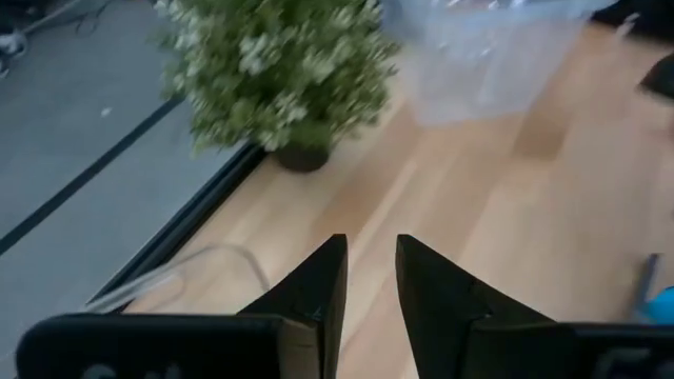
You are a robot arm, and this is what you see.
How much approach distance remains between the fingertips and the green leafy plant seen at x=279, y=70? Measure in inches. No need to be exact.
6 inches
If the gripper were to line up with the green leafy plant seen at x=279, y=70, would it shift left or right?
Left
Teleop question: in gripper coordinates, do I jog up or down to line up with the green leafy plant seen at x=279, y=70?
Up
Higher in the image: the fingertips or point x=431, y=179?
Point x=431, y=179
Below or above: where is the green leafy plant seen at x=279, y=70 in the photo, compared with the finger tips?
Above
